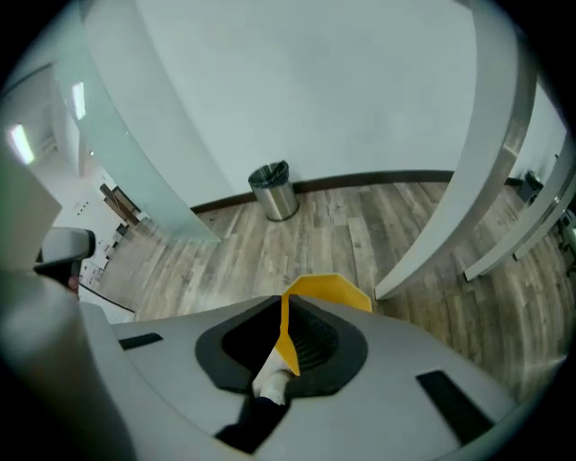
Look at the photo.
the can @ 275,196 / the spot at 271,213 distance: 5.5 in
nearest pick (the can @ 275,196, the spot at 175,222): The can @ 275,196
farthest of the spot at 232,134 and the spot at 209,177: The spot at 209,177
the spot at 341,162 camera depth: 30.6 in
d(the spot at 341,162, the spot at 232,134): 27.6 in
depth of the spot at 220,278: 28.4 in
